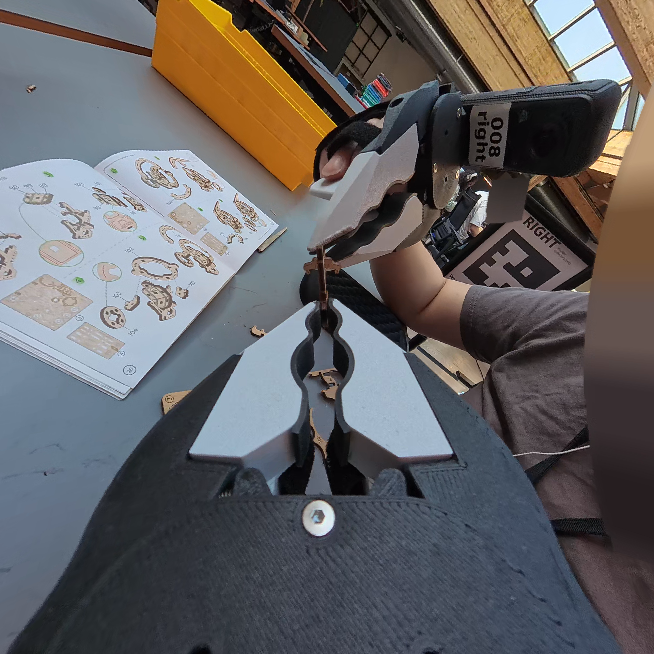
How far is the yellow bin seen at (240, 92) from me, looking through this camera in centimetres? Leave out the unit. 40.6
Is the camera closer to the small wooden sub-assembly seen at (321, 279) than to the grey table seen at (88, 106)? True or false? true
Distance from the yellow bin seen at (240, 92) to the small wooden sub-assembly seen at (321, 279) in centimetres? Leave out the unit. 43.7
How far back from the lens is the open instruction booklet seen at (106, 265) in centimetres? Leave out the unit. 18.3
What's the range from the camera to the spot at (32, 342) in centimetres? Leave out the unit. 14.4
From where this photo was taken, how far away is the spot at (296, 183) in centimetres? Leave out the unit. 47.9
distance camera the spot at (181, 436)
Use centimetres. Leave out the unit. 6.9
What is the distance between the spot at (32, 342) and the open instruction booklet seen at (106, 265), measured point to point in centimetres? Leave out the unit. 6.3
